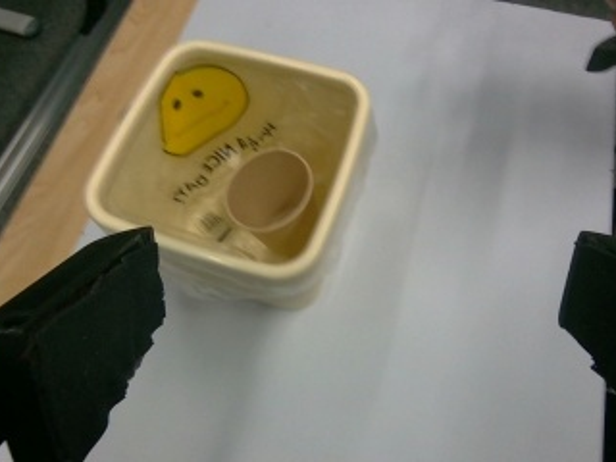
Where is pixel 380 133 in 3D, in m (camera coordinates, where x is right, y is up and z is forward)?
(0.078, 0.105, 0.448)

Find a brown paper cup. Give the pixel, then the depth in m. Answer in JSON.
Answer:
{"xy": [270, 191], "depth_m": 0.359}

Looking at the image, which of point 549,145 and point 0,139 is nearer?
point 549,145

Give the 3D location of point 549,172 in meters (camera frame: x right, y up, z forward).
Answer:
(0.248, 0.060, 0.419)

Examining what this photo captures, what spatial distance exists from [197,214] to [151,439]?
0.198m

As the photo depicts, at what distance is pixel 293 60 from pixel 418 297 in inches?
9.08

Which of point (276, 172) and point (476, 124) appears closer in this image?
point (276, 172)

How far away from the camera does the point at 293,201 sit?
1.183 ft

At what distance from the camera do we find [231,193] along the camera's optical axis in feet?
1.119

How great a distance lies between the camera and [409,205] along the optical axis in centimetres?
41.6

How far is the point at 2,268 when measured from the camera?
0.440 m

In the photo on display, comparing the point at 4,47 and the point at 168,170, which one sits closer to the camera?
the point at 168,170

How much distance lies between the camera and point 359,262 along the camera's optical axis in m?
0.398

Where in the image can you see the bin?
(231, 174)

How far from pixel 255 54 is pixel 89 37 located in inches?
53.61

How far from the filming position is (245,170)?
0.345 metres

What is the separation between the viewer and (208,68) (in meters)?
0.323

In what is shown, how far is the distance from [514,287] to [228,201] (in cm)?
27.0

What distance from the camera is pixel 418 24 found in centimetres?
49.9
